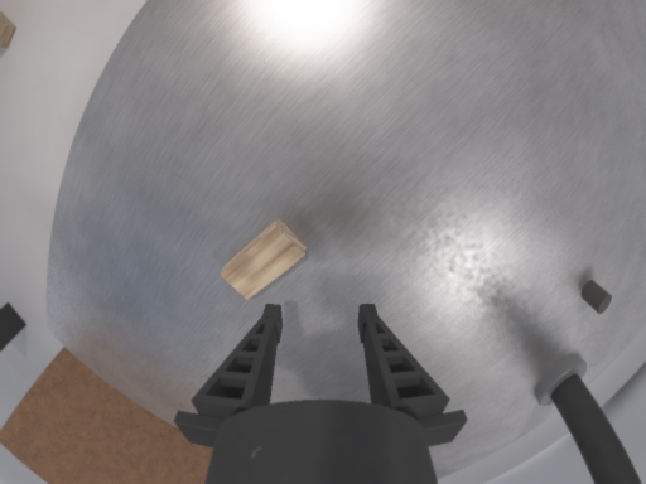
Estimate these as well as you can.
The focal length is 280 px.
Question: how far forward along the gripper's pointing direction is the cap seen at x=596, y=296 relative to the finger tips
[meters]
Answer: 0.013 meters or so.

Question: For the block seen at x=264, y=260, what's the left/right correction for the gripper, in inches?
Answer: My estimate is 1.4 inches to the left.

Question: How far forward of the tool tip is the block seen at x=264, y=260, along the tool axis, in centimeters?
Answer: Around 2.7 centimeters to go.

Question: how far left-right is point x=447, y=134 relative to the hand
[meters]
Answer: Just about 0.078 meters to the right.

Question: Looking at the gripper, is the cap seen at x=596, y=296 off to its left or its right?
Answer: Easy: right.

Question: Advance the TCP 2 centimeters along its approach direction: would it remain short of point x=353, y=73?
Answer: Yep.

